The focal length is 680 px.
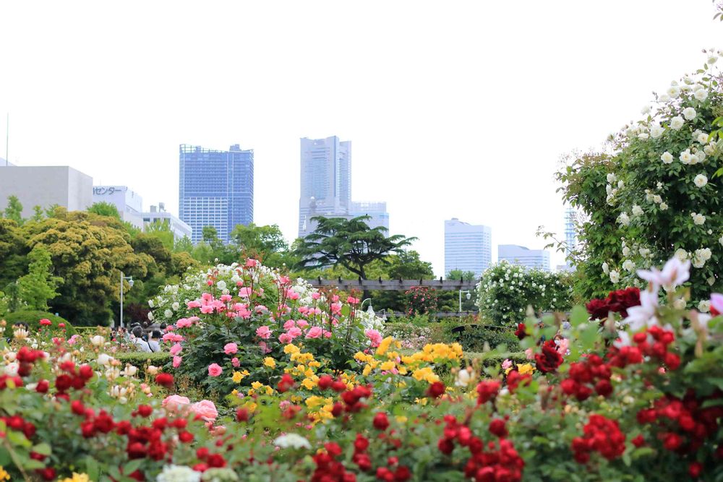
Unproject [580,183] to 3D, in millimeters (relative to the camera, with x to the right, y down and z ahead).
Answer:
(2811, -743, 8766)

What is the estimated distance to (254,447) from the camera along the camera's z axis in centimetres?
191

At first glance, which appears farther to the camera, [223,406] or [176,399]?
[223,406]

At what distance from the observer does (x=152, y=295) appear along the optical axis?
33.5 m

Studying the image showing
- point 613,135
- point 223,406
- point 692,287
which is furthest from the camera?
point 613,135

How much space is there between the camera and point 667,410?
5.09 feet

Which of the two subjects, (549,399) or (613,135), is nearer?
(549,399)

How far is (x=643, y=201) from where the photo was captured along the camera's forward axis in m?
5.99

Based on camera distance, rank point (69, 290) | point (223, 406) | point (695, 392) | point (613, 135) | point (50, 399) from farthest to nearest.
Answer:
point (69, 290) → point (613, 135) → point (223, 406) → point (50, 399) → point (695, 392)

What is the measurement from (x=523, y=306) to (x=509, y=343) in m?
3.81

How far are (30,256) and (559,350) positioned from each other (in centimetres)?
2577

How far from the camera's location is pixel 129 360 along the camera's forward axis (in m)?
7.37

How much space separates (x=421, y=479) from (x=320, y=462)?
276mm

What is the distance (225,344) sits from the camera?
17.2 feet

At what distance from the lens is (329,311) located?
536 centimetres

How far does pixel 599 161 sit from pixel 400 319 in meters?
10.5

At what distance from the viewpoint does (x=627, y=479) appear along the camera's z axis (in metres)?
1.68

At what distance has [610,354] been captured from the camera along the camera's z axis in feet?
7.19

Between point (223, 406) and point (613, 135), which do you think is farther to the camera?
point (613, 135)

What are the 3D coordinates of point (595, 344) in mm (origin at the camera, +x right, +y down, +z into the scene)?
(789, 349, 2301)

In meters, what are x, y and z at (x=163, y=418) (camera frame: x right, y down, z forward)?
(-0.51, 0.46, 1.77)

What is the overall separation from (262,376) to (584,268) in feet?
17.1

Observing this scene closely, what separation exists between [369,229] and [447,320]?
15.7 meters
